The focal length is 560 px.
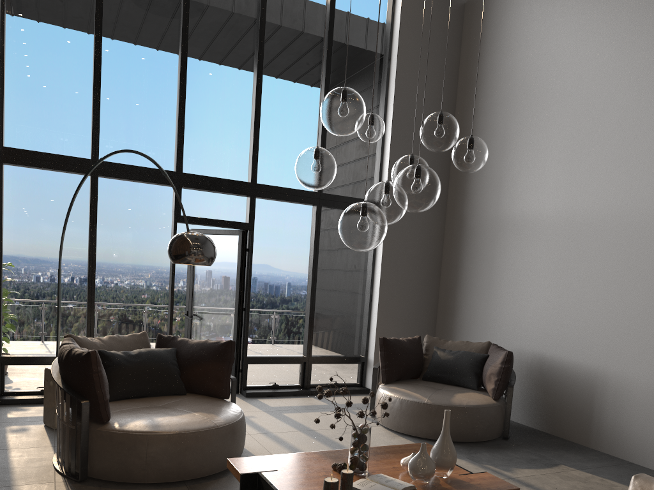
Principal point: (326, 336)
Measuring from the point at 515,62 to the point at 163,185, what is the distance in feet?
14.0

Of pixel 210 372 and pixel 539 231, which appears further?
pixel 539 231

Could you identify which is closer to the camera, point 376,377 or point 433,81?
point 376,377

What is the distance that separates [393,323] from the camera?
24.2 ft

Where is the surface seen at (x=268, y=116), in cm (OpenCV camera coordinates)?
(-69, -259, 660)

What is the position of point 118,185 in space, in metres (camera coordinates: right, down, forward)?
(-2.23, -1.60, 5.98)

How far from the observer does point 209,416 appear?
4.10m

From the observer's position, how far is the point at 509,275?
6.48 m

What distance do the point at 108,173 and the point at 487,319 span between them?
4.58m

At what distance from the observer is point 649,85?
16.4 feet

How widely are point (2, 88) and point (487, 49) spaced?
17.8 feet

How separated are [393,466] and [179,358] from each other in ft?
7.33

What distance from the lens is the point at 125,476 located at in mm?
3704

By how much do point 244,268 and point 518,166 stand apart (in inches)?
133

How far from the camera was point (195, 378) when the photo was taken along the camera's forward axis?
15.4ft

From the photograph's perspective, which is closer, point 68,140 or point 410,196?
point 410,196

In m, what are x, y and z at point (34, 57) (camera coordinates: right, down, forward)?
(-2.88, -2.75, 5.51)

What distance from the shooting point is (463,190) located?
7.24m

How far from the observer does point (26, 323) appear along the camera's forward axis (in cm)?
576

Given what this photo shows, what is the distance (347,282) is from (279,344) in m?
1.22

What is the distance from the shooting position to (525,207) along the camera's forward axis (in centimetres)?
628

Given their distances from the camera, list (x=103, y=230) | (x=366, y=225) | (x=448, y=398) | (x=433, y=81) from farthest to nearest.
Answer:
(x=433, y=81), (x=103, y=230), (x=448, y=398), (x=366, y=225)

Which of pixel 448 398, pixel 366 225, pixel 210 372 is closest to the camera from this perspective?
pixel 366 225
